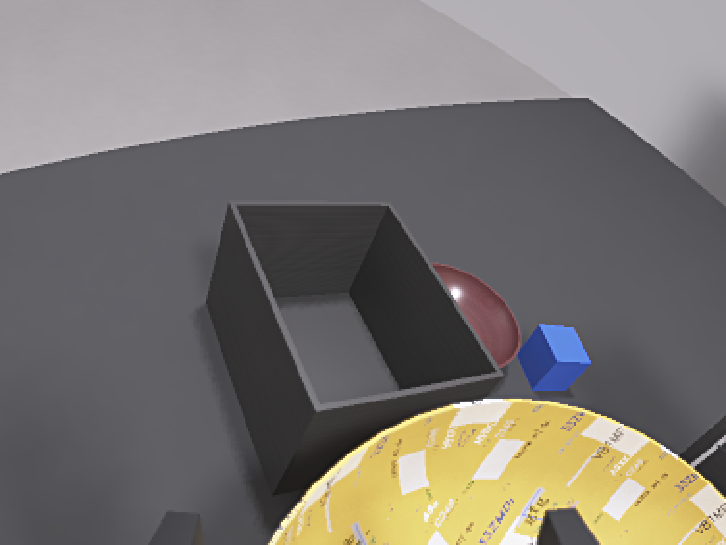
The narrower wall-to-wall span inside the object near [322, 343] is 0.081 meters.
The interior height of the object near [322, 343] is 0.064 meters.
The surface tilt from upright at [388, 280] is 0 deg.
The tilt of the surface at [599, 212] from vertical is 90 deg.
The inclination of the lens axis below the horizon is 38 deg.
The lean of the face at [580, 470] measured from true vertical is 23 deg.
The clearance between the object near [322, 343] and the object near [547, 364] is 0.086 meters.
